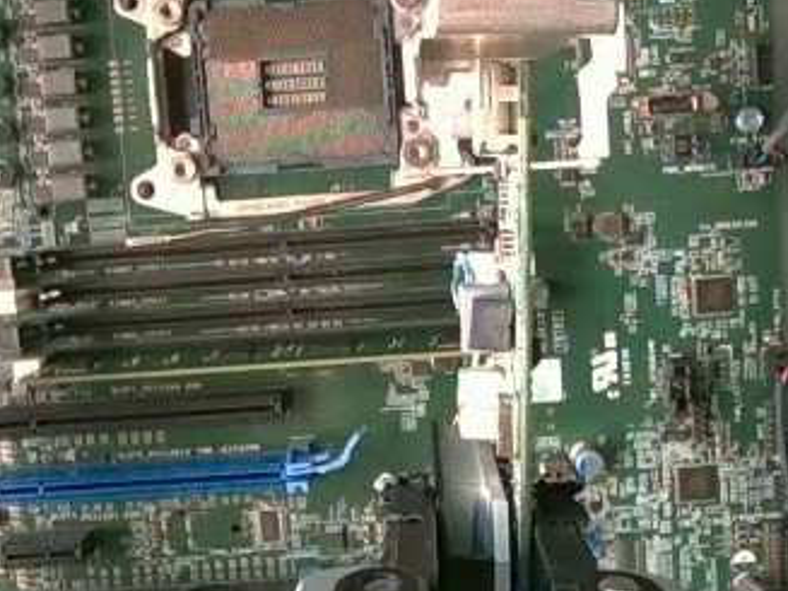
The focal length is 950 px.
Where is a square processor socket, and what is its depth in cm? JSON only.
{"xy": [295, 75], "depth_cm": 28.1}
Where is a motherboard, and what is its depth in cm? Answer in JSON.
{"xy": [280, 136], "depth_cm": 28.2}
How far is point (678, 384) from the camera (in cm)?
28.2
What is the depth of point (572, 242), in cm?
28.7
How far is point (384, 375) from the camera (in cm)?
29.0
